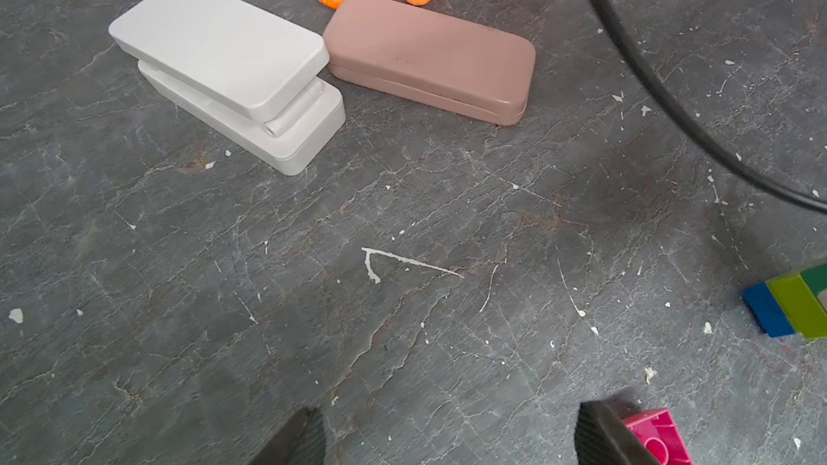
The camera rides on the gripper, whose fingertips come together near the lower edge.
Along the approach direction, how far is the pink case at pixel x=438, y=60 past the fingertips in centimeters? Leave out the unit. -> 24.8
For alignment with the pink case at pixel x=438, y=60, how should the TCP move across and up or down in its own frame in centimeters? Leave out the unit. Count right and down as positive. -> [-0.9, -4.7]
